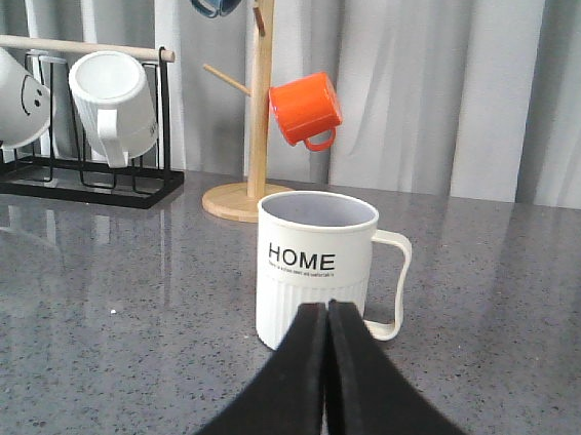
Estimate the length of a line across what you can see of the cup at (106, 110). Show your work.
Actual span: about 7.6 cm
Edges: (81, 119), (150, 96)
Span in pixels = sqrt((150 - 81)^2 + (119 - 96)^2) = 73 px
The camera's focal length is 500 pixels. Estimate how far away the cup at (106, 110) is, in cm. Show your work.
Distance from the camera = focal length * actual span / span in pixels = 500 * 7.6 / 73 = 52.1 cm
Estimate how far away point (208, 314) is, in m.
0.39
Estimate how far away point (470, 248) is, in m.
0.57
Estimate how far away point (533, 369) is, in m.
0.36
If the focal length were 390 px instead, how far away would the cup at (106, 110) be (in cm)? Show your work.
Distance from the camera = focal length * actual span / span in pixels = 390 * 7.6 / 73 = 40.6 cm
